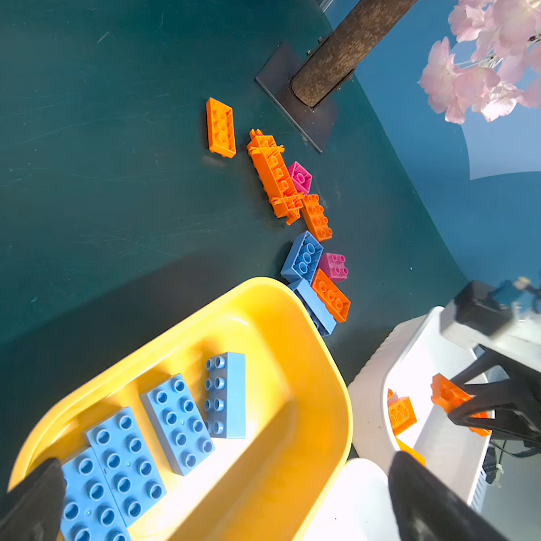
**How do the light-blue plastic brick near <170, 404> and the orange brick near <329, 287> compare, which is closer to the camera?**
the light-blue plastic brick

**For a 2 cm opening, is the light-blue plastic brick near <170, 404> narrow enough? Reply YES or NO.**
NO

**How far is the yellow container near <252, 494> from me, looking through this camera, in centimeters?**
28 cm

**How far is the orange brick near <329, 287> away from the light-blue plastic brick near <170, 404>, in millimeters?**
253 mm

